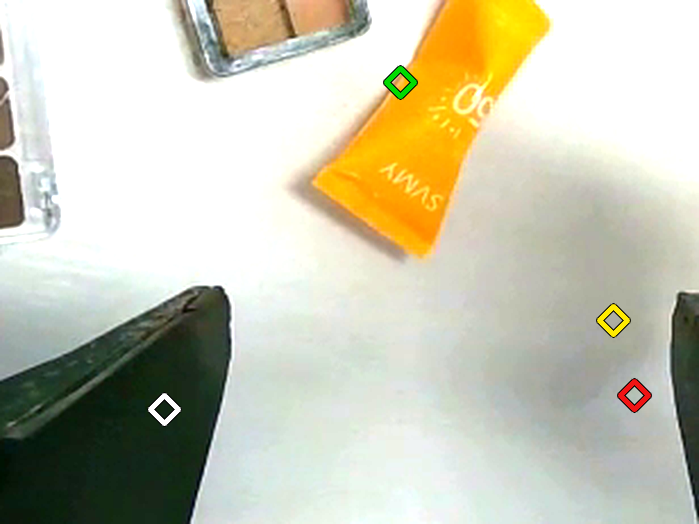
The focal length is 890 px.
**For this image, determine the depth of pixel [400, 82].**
10.9 inches.

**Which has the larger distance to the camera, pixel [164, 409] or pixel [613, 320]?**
Pixel [613, 320].

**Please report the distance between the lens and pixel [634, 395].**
14.0 inches.

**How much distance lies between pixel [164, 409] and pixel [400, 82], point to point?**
6.8 inches.

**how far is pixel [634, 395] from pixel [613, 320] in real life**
1.4 inches.

